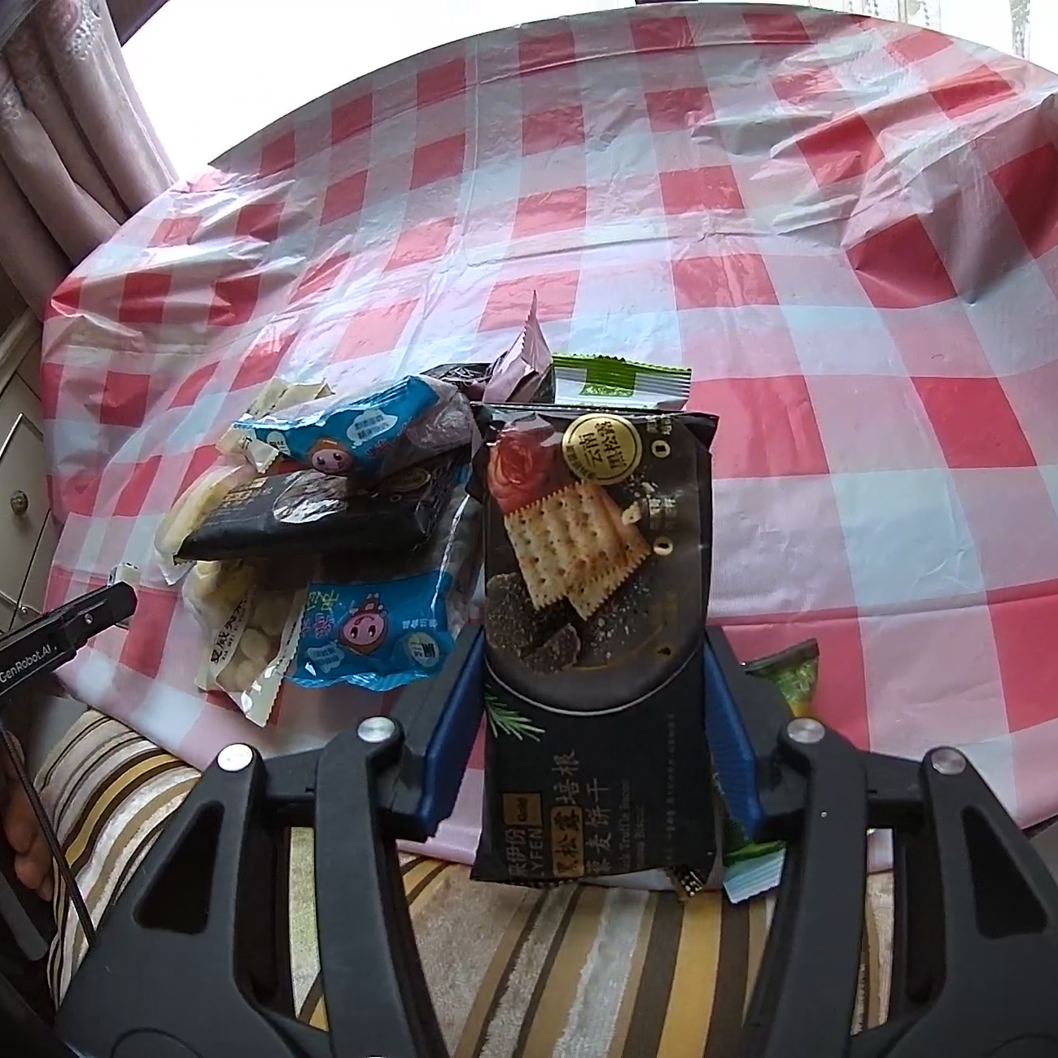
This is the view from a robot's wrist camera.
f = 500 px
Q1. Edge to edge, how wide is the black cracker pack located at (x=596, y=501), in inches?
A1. 1.9 in

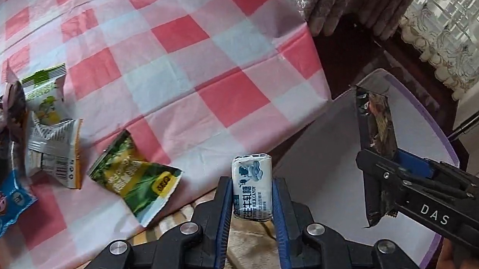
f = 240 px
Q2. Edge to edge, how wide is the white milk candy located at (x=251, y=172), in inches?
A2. 0.7 in

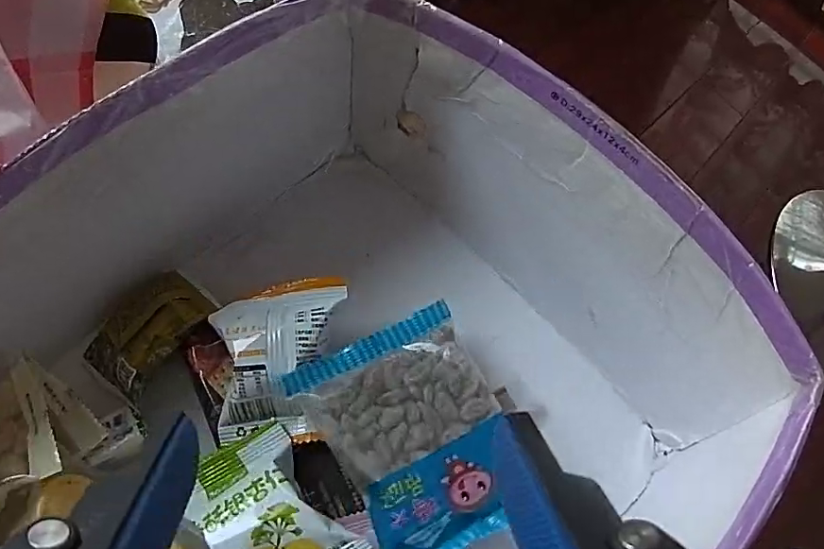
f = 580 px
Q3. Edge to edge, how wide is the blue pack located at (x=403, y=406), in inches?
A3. 2.6 in

